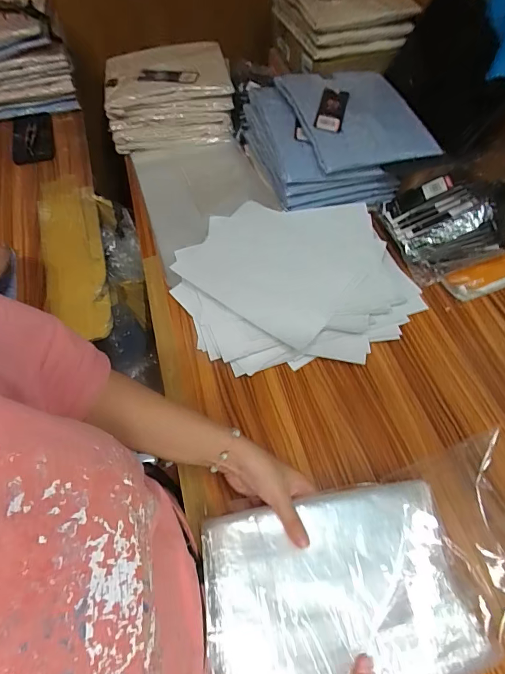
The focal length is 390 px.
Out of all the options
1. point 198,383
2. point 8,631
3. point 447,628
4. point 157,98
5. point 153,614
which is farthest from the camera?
point 157,98

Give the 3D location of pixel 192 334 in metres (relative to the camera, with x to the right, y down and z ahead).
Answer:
(-0.093, -0.004, 0.601)

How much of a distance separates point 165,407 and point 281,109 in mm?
589

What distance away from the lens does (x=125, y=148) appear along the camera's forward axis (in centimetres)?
83.8

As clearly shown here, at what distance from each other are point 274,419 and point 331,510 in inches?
5.95

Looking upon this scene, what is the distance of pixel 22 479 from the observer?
7.05 inches

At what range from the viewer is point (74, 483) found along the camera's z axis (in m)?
0.197

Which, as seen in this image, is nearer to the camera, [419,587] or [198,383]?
[419,587]

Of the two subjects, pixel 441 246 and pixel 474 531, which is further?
pixel 441 246

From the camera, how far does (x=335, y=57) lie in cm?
78.1

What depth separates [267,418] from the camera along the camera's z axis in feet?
1.780

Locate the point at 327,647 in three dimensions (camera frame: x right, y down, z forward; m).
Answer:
(0.068, 0.282, 0.354)

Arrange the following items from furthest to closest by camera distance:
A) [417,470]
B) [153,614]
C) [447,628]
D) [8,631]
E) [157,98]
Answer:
[157,98] → [417,470] → [447,628] → [153,614] → [8,631]

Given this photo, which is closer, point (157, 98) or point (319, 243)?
point (319, 243)

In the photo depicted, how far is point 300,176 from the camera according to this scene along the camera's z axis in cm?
64.3

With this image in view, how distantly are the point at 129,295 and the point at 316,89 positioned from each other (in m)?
0.500

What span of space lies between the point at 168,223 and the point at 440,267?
1.872 feet

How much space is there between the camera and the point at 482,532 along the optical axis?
1.478 feet

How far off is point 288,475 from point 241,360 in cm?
18.4

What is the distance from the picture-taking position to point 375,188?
70.5cm

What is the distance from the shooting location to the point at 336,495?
43.1 centimetres

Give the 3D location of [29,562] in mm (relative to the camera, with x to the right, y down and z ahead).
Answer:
(-96, 97, 167)

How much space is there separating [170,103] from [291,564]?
2.730ft
